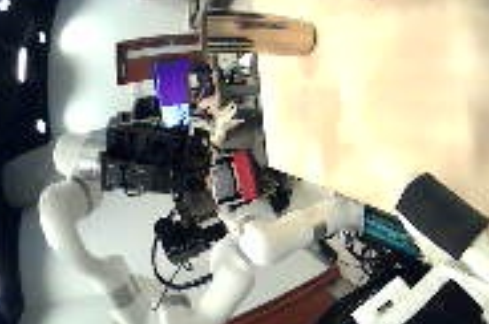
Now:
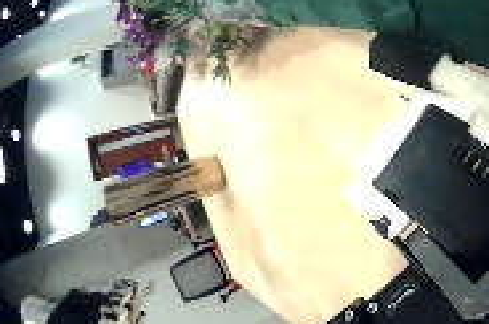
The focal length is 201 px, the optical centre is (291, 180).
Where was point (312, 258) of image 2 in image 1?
[409, 96]
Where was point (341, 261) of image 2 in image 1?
[440, 90]
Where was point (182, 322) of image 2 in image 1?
hidden
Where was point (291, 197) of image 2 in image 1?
[403, 44]
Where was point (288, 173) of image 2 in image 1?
[406, 26]
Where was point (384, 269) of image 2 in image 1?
[475, 91]
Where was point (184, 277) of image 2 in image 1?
hidden
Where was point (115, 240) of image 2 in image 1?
hidden
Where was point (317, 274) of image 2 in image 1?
[409, 111]
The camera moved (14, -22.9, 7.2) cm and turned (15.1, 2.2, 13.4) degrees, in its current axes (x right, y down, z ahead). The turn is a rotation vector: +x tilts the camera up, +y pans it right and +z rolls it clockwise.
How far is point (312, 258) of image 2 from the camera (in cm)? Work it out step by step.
Match in image 1: (409, 96)
Lens distortion: too large to triangulate
Estimated depth ≈ 29.0 cm
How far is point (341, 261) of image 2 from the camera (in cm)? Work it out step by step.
Match in image 1: (440, 90)
Lens distortion: too large to triangulate
Estimated depth ≈ 24.1 cm
